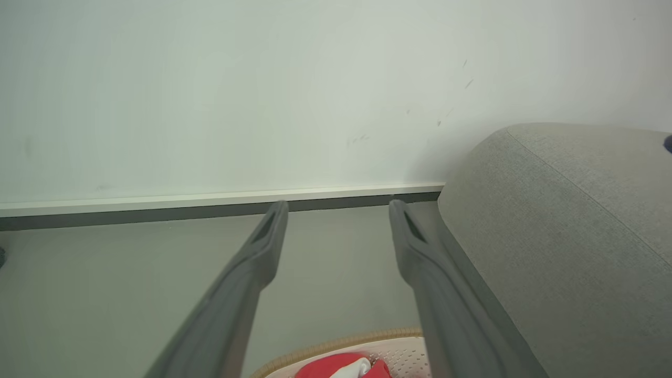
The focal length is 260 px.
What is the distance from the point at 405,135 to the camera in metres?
0.558

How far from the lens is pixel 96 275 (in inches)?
16.98

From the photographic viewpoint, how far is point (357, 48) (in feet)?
1.356

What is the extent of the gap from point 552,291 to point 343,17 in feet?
1.653

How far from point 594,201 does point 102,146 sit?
0.750m

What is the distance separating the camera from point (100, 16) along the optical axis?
11.78 inches

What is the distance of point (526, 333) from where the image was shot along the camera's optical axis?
0.381 m

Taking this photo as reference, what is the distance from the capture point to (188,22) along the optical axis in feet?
1.087

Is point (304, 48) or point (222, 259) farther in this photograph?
point (222, 259)

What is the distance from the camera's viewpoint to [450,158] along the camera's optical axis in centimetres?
64.5

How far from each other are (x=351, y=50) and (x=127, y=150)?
1.381ft

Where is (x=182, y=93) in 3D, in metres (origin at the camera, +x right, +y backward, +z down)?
(-0.247, -0.389, -0.167)

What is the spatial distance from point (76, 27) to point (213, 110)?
193 mm

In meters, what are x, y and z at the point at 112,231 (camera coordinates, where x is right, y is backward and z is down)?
(-0.466, -0.495, 0.066)

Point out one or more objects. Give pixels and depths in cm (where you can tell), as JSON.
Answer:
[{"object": "clothing", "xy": [346, 368]}, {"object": "dark baseboard", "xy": [157, 212], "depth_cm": 51.7}, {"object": "seat", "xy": [567, 241], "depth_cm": 33.3}]

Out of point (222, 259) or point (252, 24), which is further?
point (222, 259)

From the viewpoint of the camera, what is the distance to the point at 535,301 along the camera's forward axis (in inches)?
14.40

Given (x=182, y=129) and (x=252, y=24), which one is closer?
(x=252, y=24)
